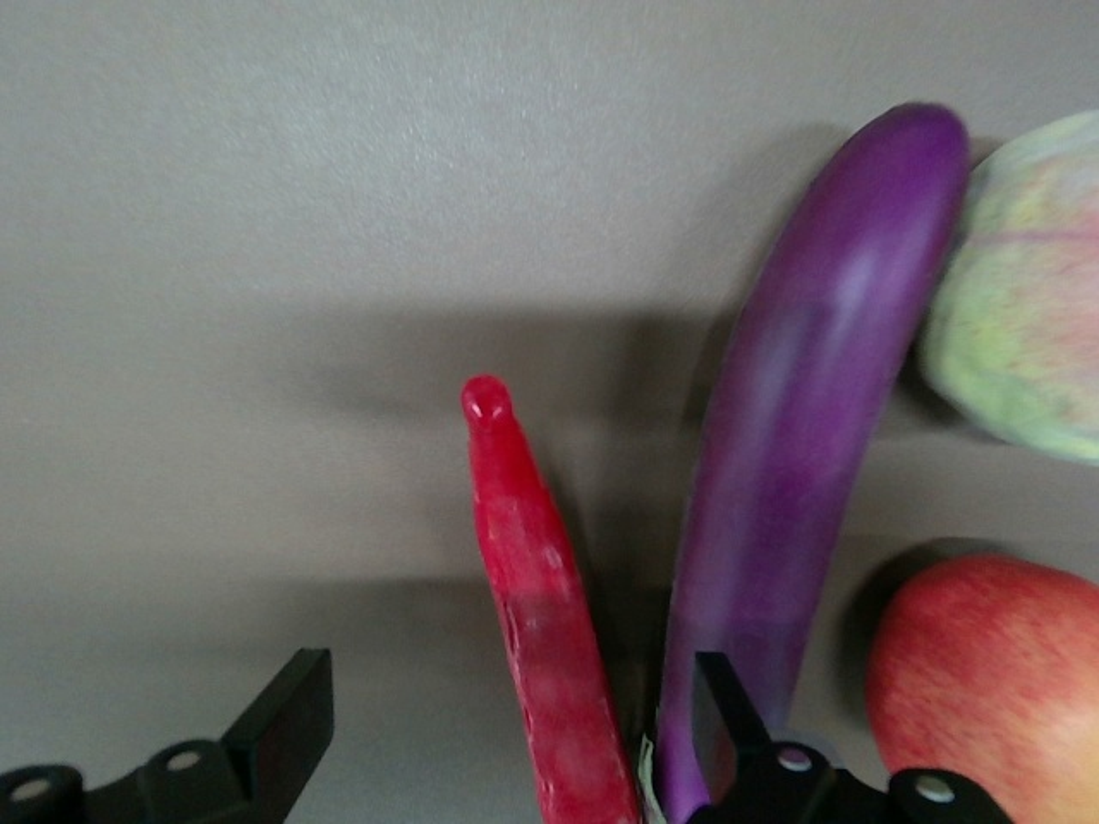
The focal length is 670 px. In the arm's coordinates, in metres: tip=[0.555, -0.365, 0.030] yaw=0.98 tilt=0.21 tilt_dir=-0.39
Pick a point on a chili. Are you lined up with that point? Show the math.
Chili: at (541, 644)
Spot straight below the gripper: (513, 629)
Error right in the picture ≈ 0.007 m
Error up in the picture ≈ -0.005 m
Picture right, in the arm's axes = (cos(yaw), sin(yaw)) = (cos(0.98), sin(0.98)) = (0.557, 0.830)
Picture up, in the arm's axes = (-sin(yaw), cos(yaw)) = (-0.830, 0.557)
Move = error right * picture right + error up * picture up = 0.007 * (0.557, 0.830) + (-0.005) * (-0.830, 0.557) = (0.008, 0.003) m
Goal = tip + move = (0.555, -0.365) + (0.008, 0.003) = (0.563, -0.362) m
Length of the move = sqrt(0.008^2 + 0.003^2) = 0.009 m
Lined up (within 0.02 m)? 0.009 < 0.02, so yes
